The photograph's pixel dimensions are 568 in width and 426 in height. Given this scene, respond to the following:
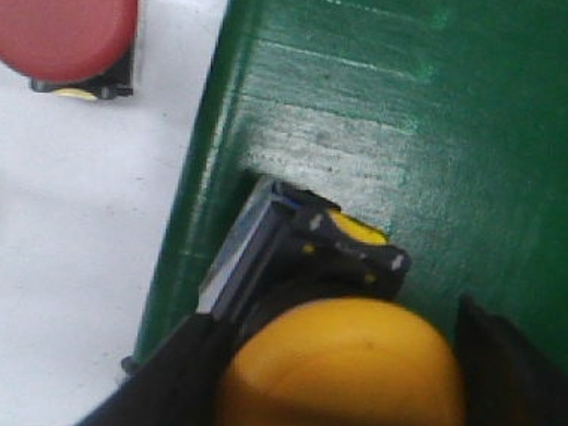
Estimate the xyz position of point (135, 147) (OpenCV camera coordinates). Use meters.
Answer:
(-0.051, -0.023, 0.260)

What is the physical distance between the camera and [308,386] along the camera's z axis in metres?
0.105

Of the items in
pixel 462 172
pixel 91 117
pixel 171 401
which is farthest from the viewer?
pixel 91 117

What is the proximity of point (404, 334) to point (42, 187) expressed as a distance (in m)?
0.182

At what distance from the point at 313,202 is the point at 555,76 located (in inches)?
3.83

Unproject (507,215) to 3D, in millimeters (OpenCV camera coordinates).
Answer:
(63, 1, 203)

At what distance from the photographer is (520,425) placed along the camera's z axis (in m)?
0.093

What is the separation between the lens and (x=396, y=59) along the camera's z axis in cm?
19.6

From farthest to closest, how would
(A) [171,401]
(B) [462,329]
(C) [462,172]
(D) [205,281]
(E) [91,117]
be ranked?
1. (E) [91,117]
2. (C) [462,172]
3. (D) [205,281]
4. (B) [462,329]
5. (A) [171,401]

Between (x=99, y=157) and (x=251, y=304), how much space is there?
13.6cm

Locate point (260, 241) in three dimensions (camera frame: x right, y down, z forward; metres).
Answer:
(-0.004, 0.005, 0.141)

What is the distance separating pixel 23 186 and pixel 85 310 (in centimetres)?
4.7

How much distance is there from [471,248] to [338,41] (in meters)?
0.069

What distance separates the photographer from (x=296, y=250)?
0.139 m

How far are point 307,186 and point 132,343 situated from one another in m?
0.106

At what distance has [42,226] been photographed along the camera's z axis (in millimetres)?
259

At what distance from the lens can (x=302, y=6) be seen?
192 mm

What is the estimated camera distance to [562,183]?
0.669 ft

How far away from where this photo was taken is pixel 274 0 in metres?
0.191

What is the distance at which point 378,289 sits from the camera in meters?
0.144

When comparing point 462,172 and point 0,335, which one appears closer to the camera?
point 462,172

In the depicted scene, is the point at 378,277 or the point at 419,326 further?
the point at 378,277
